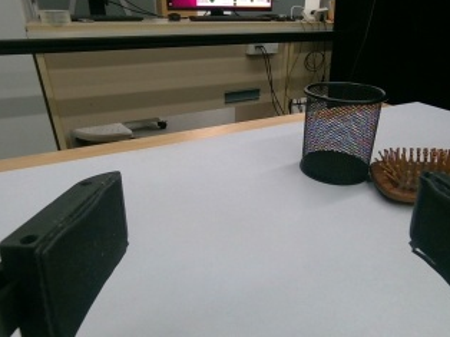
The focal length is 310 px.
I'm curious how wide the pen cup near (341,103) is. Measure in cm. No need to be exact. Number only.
7
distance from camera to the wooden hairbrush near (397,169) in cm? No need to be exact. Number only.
33
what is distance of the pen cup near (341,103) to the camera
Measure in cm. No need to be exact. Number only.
31
